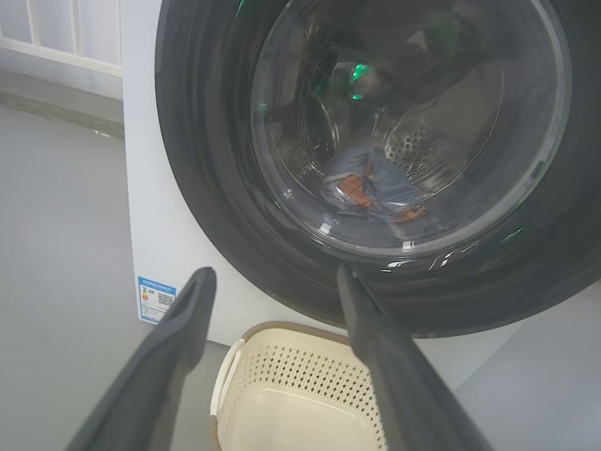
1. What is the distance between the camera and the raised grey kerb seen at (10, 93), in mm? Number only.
1091
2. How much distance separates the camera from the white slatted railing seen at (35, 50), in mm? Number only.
1094
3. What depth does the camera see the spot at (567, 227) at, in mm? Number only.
309
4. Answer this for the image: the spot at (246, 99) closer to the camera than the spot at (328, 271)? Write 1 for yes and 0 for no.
1
